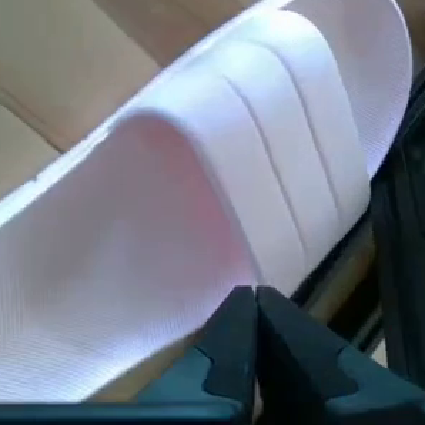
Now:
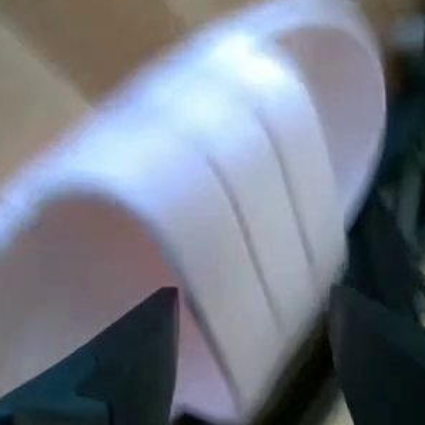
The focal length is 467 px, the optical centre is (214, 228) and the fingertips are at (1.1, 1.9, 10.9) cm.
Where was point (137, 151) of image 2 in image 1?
[185, 88]
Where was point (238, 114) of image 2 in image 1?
[266, 59]
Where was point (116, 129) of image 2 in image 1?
[172, 75]
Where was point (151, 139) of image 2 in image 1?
[197, 79]
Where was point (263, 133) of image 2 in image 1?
[286, 75]
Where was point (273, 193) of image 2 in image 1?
[295, 126]
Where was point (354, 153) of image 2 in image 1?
[380, 111]
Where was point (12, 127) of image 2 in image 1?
[101, 84]
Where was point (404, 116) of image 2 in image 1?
out of view
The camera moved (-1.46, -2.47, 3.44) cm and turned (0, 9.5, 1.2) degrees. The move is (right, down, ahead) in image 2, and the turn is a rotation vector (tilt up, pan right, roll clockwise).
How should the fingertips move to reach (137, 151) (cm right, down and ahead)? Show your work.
Same point in image 1: (185, 88)
Lens distortion: small
Corrected for the turn = (185, 88) rotated by (0, -9.5, -1.2) degrees = (103, 86)
Disparity in y = 86 - 151 = -65 px
Pixels from centre = 86 - 228 = -142 px
Depth = (focal length * move down - pixels from centre * move ahead) / disparity = (467 * (-2.47) - (-142) * 3.44) / (-65) = (-1153.49 - (-488.48)) / (-65) = -665.01 / (-65) = 10.2 cm
Right of the camera = (x - centre x) * depth / focal length = (137 - 214) * 10.2 / 467 = -1.7 cm
Down from the camera = (y - centre y) * depth / focal length = (151 - 228) * 10.2 / 467 = -1.7 cm
Offset = (right, down, depth) - fingertips = (-1.7, -1.7, 10.2) - (1.1, 1.9, 10.9) = (-2.8, -3.6, -0.7) cm
Would the fingertips close on that exact spot? no
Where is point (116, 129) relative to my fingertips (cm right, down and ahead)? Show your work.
Same point in image 1: (172, 75)
Lens distortion: small
Corrected for the turn = (172, 75) rotated by (0, -9.5, -1.2) degrees = (89, 72)
Disparity in y = 72 - 129 = -57 px
Pixels from centre = 72 - 228 = -156 px
Depth = (focal length * move down - pixels from centre * move ahead) / disparity = (467 * (-2.47) - (-156) * 3.44) / (-57) = (-1153.49 - (-536.64)) / (-57) = -616.85 / (-57) = 10.8 cm
Right of the camera = (x - centre x) * depth / focal length = (116 - 214) * 10.8 / 467 = -2.3 cm
Down from the camera = (y - centre y) * depth / focal length = (129 - 228) * 10.8 / 467 = -2.3 cm
Offset = (right, down, depth) - fingertips = (-2.3, -2.3, 10.8) - (1.1, 1.9, 10.9) = (-3.4, -4.2, -0.1) cm
Would the fingertips close on that exact spot? no
